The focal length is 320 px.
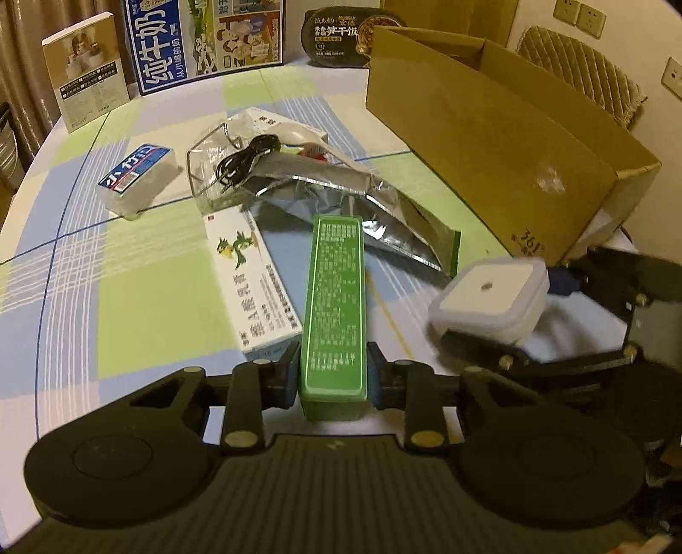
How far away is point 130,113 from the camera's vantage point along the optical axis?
1.296 feet

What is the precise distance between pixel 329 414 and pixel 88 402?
17.2 cm

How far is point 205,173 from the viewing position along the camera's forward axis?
26.6 cm

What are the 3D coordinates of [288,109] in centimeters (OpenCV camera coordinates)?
(-6.4, -22.3, 39.6)

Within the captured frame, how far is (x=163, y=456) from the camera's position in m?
0.049

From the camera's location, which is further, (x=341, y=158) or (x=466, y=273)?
(x=341, y=158)

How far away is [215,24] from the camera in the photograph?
15.38 inches

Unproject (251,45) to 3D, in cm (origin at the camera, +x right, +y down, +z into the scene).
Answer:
(-15.0, -40.5, 45.1)

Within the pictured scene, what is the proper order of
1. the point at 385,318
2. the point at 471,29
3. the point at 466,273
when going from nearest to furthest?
the point at 466,273 < the point at 385,318 < the point at 471,29

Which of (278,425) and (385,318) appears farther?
(385,318)

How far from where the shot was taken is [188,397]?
75mm

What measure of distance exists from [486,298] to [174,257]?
234 millimetres

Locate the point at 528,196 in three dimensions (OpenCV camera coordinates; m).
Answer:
(0.158, -0.061, 0.220)

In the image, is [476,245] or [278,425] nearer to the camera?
[278,425]

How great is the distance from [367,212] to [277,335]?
0.329 feet

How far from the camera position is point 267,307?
7.37 inches

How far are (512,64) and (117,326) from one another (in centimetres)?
57.3

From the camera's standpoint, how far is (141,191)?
262mm

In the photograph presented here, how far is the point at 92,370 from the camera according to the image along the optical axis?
0.173m

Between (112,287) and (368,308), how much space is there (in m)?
0.209

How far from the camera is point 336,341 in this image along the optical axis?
0.141 meters

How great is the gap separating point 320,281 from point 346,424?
8.3cm

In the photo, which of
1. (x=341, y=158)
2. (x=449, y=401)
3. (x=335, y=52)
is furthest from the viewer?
(x=335, y=52)
